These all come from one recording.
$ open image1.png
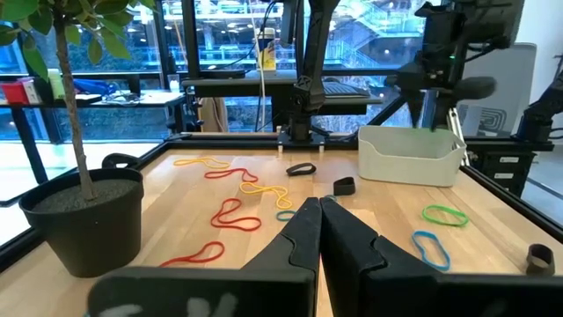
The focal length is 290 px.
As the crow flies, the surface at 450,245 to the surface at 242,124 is 299 cm.
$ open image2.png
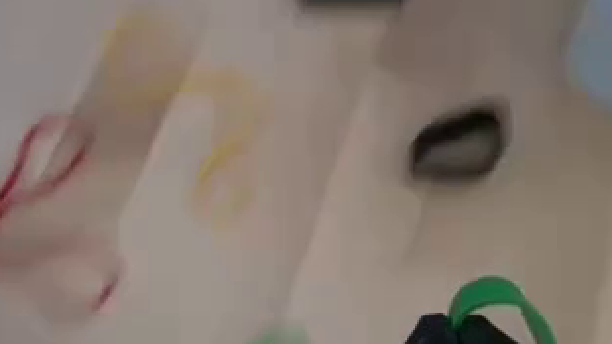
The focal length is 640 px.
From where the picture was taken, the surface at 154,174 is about 33 cm away.
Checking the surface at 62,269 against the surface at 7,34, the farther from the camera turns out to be the surface at 7,34.
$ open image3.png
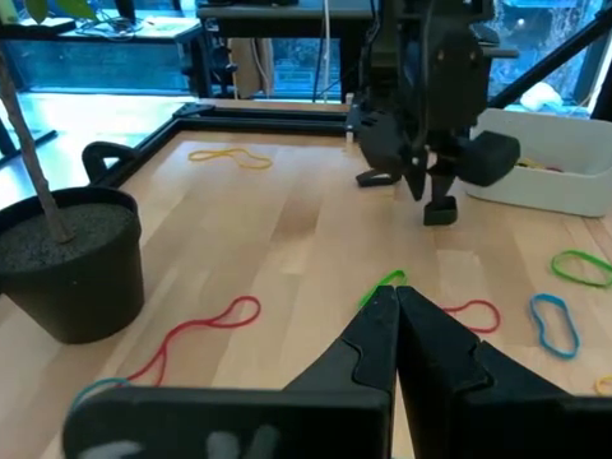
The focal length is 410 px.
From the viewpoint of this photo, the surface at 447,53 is 30 cm away.
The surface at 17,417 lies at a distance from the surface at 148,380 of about 9 cm.
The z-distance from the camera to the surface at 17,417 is 32 cm.
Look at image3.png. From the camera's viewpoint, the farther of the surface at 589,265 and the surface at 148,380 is the surface at 589,265.
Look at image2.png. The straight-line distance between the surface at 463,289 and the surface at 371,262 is 5 cm.
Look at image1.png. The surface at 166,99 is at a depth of 204 cm.
